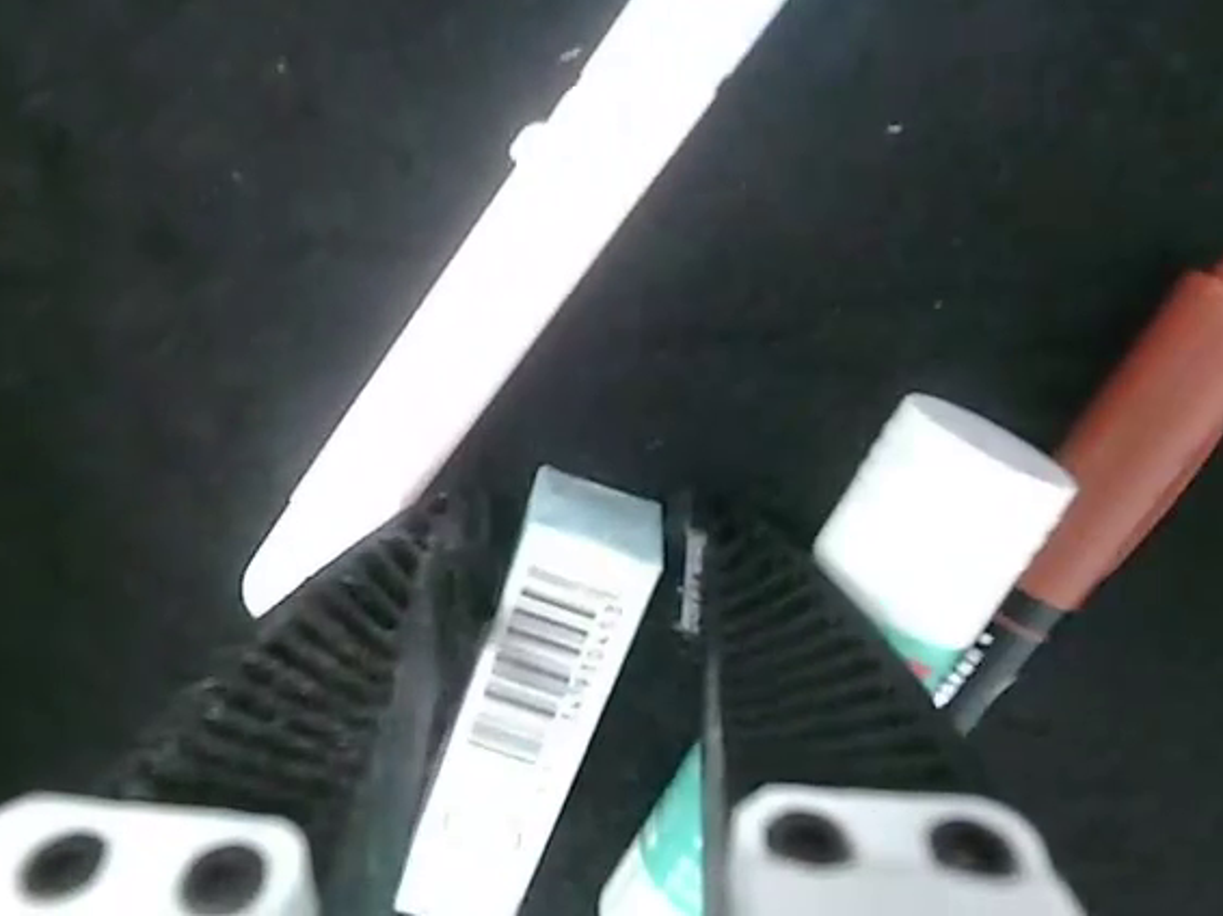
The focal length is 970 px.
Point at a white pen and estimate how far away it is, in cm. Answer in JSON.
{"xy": [573, 206], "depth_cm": 10.8}
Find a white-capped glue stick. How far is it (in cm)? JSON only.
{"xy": [938, 510], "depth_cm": 10.0}
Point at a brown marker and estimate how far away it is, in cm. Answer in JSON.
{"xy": [1146, 409], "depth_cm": 10.5}
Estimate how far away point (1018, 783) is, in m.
0.134
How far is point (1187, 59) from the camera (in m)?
0.099
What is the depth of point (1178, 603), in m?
0.123
